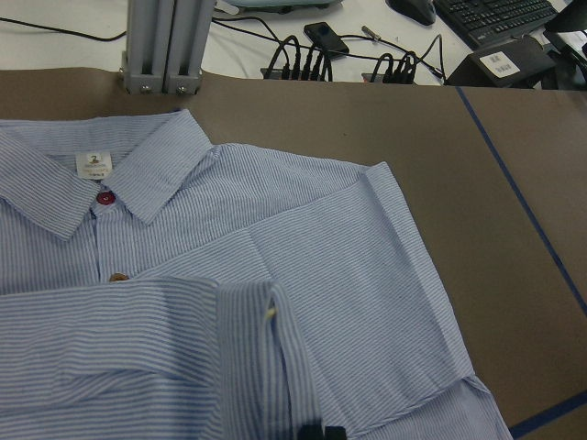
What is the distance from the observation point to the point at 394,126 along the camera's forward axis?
50.2 cm

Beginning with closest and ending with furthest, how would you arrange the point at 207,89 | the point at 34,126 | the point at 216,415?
the point at 216,415 → the point at 34,126 → the point at 207,89

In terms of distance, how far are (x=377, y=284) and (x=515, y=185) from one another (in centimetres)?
26.6

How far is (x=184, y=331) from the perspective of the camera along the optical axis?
0.811ft

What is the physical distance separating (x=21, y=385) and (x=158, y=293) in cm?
8.5

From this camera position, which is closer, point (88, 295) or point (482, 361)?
point (88, 295)

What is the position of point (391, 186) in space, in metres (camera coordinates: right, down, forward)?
(0.097, -0.036, 0.427)

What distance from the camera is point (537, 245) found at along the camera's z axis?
0.48 metres

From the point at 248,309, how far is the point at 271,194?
0.628ft

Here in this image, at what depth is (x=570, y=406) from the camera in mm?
390

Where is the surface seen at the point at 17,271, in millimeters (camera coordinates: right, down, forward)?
(-187, 33, 288)

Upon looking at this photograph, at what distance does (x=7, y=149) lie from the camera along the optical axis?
323 mm

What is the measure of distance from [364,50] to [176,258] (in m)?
0.57

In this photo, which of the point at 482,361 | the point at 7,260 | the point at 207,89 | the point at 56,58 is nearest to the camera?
the point at 7,260

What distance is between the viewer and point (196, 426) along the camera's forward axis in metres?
0.24

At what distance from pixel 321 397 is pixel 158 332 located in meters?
0.14

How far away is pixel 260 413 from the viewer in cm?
19.1

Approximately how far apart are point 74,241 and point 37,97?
0.14 metres

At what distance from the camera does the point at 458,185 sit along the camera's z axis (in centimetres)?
48.9

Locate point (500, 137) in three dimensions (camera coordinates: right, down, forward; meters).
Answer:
(0.274, -0.114, 0.567)

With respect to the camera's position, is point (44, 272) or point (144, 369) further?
point (44, 272)

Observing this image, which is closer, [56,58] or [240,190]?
[240,190]

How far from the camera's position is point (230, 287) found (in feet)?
0.75
